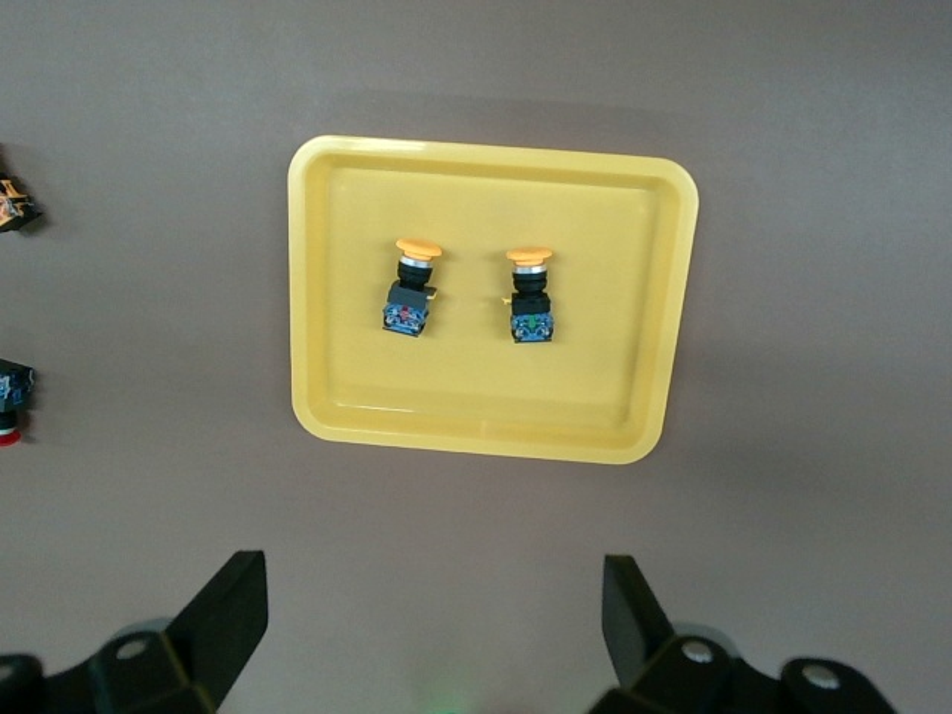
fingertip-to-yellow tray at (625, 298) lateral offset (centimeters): 14.4 right
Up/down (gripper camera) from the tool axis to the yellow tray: up
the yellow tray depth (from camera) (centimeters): 51.2
